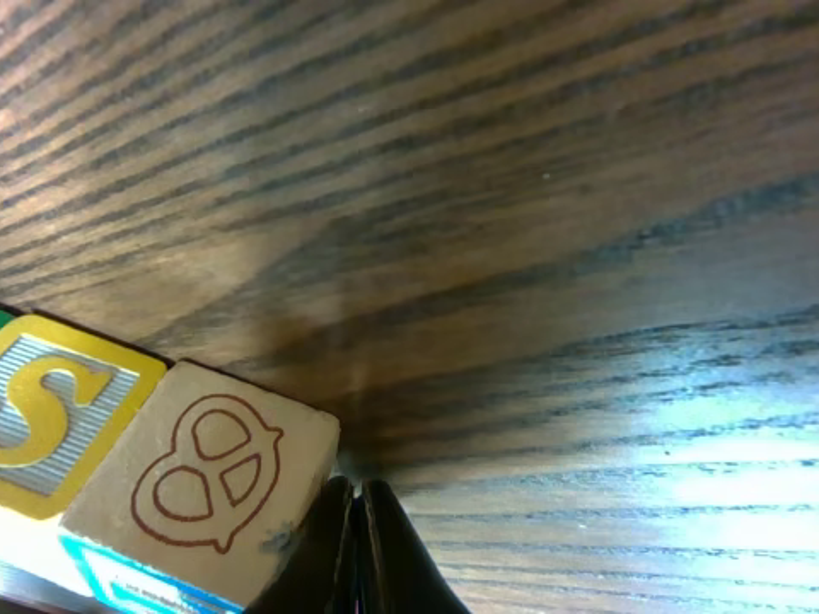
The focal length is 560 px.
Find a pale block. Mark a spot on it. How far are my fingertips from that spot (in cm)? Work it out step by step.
Where the fingertips would meet: at (352, 507), depth ≈ 9.5 cm
Pale block: at (185, 512), depth ≈ 7.7 cm
Forward = object depth - fingertip depth = 7.7 - 9.5 = -1.8 cm
Right of the fingertips ≈ -2.3 cm
Down from the fingertips ≈ -0.6 cm
Straight-line distance = sqrt(forward^2 + right^2 + down^2) = sqrt((-1.8)^2 + (-2.3)^2 + (-0.6)^2) = 3.0 cm
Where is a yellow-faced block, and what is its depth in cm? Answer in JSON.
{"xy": [14, 428], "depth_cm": 8.6}
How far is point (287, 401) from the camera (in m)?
0.09
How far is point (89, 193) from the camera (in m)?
0.07
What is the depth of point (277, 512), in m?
0.08
